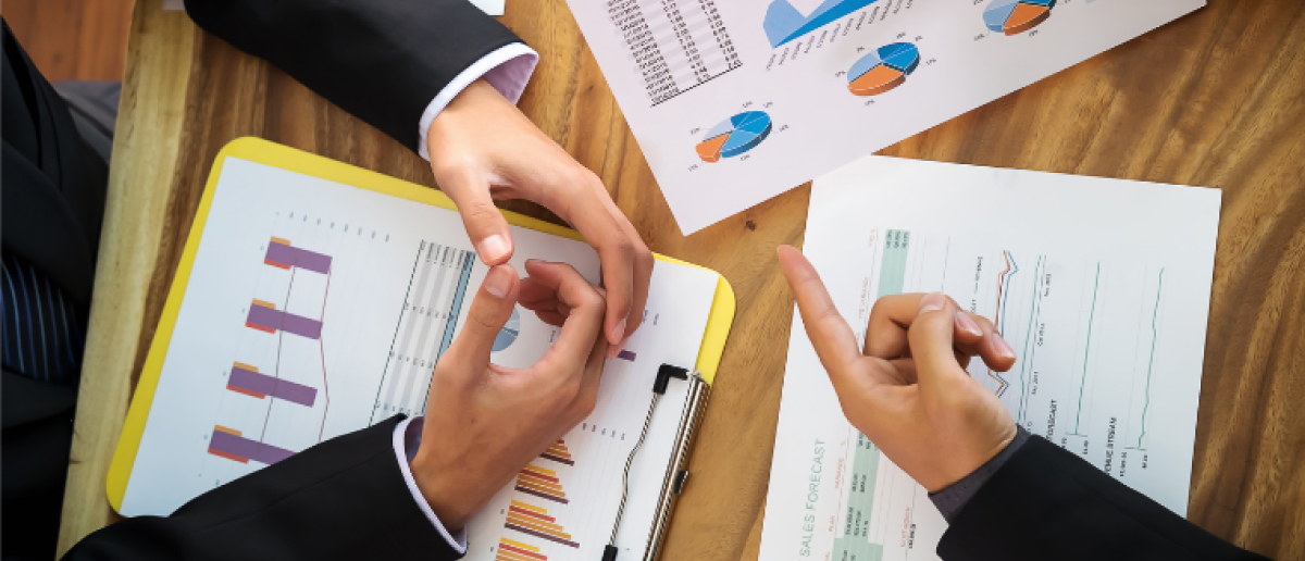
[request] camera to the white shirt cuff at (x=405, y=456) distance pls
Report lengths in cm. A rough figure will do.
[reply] Maybe 43 centimeters.
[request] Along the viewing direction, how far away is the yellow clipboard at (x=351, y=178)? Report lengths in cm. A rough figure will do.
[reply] 49 centimeters, roughly.
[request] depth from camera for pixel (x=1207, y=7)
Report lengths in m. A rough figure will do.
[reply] Depth: 0.44 meters.
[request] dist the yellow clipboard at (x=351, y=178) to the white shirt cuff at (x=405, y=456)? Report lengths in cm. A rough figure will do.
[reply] Around 16 centimeters.
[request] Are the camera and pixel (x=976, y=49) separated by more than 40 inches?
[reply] Nope
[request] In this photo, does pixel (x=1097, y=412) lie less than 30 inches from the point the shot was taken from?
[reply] Yep
